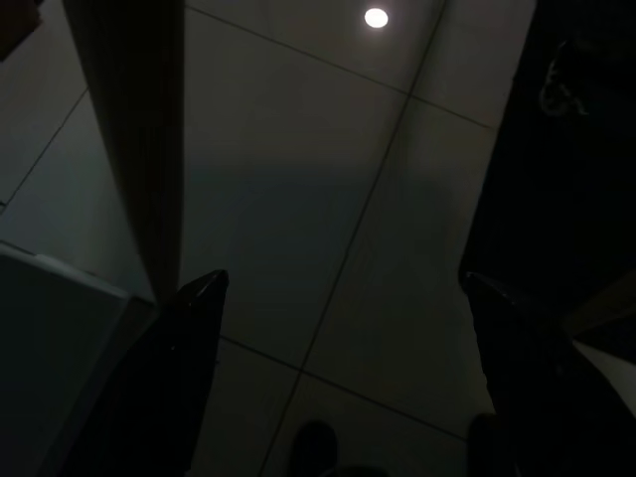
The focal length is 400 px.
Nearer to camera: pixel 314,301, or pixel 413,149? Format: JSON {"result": "pixel 314,301"}
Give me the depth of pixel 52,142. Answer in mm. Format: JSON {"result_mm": 752}
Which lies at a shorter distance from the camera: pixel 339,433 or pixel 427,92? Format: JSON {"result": "pixel 339,433"}
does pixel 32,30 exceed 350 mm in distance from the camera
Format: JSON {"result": true}
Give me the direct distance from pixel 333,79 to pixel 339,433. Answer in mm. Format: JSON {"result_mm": 684}
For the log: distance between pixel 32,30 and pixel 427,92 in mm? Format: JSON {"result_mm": 844}
